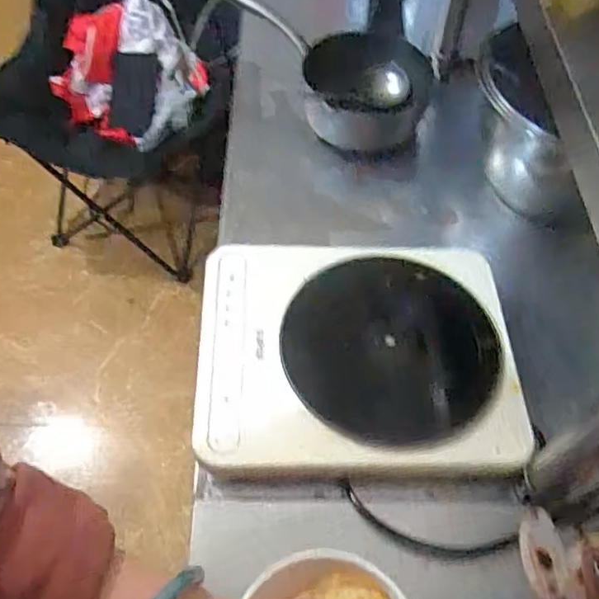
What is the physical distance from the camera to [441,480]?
21.85 inches

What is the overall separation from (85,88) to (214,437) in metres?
1.163

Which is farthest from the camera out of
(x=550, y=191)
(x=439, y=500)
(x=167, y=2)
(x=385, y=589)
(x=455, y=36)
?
(x=167, y=2)

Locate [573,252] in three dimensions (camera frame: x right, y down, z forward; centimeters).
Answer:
(36.0, -6.1, 77.9)

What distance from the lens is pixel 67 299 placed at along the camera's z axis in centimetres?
146.4

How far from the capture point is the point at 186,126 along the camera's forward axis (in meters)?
1.375

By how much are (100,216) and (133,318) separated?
280 millimetres

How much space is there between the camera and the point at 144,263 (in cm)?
153.4

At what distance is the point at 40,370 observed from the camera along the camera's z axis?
1.406 m

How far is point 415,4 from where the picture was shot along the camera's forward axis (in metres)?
0.888

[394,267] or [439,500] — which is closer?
[439,500]

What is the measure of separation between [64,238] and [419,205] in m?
1.075

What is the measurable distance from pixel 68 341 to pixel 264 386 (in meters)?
1.001

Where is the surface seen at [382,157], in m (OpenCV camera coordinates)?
(0.108, -0.185, 0.785)

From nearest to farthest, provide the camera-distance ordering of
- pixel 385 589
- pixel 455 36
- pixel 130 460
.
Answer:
pixel 385 589, pixel 455 36, pixel 130 460

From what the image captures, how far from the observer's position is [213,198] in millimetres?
1482

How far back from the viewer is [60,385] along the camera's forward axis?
4.546ft

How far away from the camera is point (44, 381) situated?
1393 mm

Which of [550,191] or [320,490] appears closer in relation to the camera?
[320,490]

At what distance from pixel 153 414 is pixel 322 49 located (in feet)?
2.815

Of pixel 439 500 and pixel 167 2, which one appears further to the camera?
pixel 167 2

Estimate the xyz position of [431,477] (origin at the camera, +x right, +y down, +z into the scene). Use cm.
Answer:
(12.3, 16.7, 54.9)

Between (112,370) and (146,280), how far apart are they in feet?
0.799
